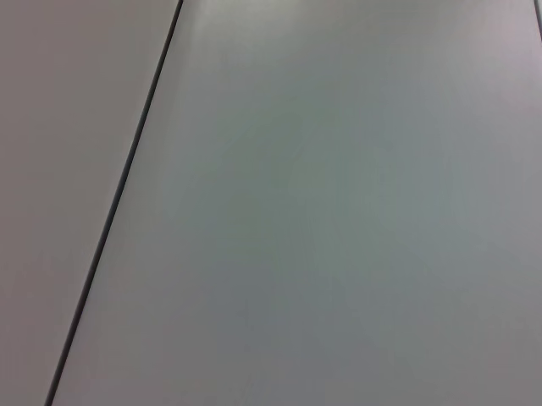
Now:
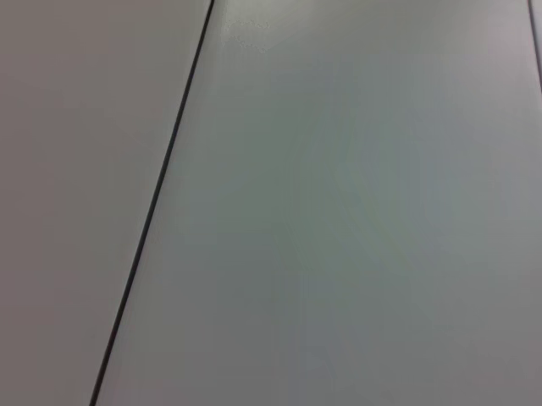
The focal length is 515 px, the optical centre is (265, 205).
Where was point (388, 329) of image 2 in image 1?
[391, 380]
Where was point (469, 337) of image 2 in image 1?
[489, 387]
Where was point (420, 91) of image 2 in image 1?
[420, 93]
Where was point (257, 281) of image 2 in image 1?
[231, 322]
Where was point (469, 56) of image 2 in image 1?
[474, 53]
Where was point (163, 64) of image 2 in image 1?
[121, 63]
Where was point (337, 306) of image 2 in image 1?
[329, 352]
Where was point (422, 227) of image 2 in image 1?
[427, 251]
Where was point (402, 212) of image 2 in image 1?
[404, 234]
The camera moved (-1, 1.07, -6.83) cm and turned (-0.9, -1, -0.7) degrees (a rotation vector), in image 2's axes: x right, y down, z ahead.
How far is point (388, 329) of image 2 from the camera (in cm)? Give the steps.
Same point in image 1: (391, 380)
Lens distortion: small
Corrected for the turn = (391, 380) rotated by (0.9, 1, 0.7) degrees = (398, 373)
Shift in y = 373 - 329 = 44 px
Pixels from centre = 373 - 205 = 168 px
Depth = (focal length × move down - pixels from centre × move ahead) / shift = (515 × 1.07 - 168 × (-6.83)) / 44 = (551.05 - (-1147.44)) / 44 = 1698.49 / 44 = 38.6 cm
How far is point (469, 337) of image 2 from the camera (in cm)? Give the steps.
Same point in image 1: (489, 387)
Lens distortion: small
Corrected for the turn = (489, 387) rotated by (0.9, 1, 0.7) degrees = (496, 382)
Shift in y = 382 - 337 = 45 px
Pixels from centre = 382 - 205 = 177 px
Depth = (focal length × move down - pixels from centre × move ahead) / shift = (515 × 1.07 - 177 × (-6.83)) / 45 = (551.05 - (-1208.91)) / 45 = 1759.96 / 45 = 39.1 cm
